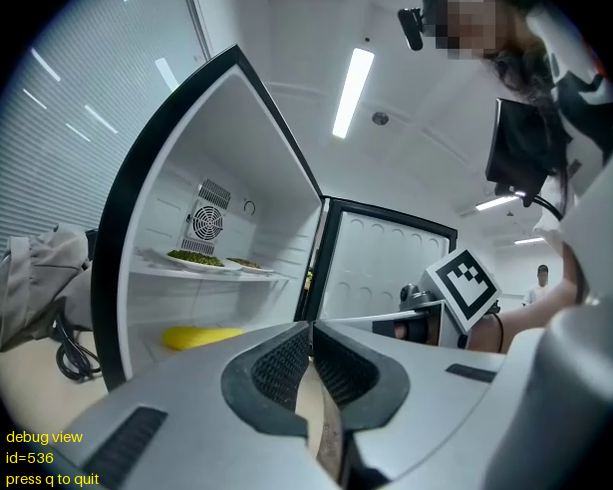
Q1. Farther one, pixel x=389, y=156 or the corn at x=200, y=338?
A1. pixel x=389, y=156

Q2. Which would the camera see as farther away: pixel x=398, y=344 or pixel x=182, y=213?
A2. pixel x=182, y=213

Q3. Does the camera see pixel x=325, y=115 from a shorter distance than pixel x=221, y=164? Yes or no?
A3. no

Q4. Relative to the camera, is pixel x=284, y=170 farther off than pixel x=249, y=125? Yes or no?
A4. yes

